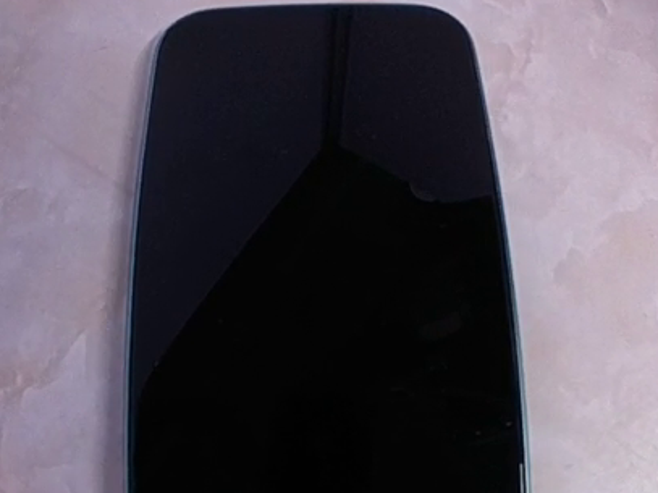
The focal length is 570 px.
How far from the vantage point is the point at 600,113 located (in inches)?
4.85

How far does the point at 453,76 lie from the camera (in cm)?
11.9

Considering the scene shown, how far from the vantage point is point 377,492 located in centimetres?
9.3

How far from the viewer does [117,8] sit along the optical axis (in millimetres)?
132

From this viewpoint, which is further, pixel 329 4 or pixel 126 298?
pixel 329 4

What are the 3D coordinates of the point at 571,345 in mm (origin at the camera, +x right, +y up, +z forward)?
(49, -19, 107)

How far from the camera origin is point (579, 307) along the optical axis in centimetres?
10.9

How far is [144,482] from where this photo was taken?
0.094 metres

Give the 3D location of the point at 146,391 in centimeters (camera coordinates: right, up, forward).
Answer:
(-3.3, -2.6, 9.9)

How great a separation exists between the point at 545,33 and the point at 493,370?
0.086 meters

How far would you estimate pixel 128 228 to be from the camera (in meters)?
0.114

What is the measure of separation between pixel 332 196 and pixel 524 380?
0.051m

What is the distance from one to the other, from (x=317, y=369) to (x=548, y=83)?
85 millimetres

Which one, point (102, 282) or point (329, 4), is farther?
point (329, 4)

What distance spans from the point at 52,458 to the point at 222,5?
11.0cm

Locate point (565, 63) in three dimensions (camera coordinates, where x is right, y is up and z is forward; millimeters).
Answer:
(58, 45, 127)

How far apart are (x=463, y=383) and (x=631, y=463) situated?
0.042 meters

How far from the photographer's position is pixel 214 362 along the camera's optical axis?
0.328 feet

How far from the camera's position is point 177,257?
0.106 meters

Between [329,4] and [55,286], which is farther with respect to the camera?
[329,4]

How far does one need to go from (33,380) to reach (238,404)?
4.5cm
